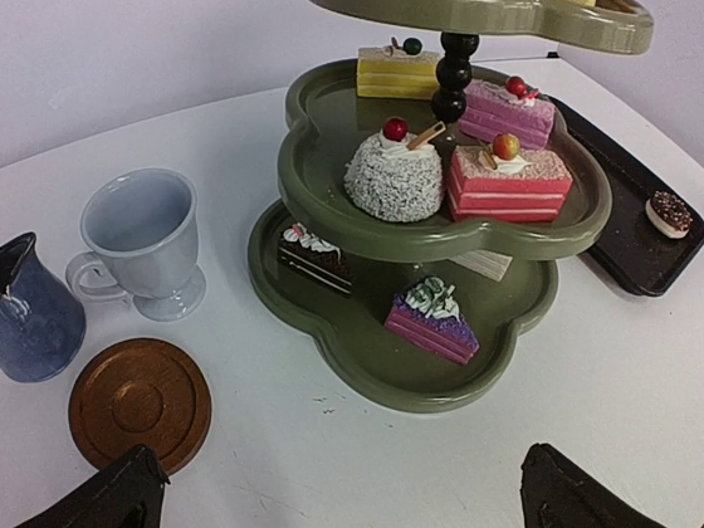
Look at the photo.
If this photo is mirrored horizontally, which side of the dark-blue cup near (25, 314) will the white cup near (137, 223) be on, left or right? Left
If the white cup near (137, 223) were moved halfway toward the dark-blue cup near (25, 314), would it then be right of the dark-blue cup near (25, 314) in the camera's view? Yes
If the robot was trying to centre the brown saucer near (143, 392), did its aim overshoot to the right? Yes
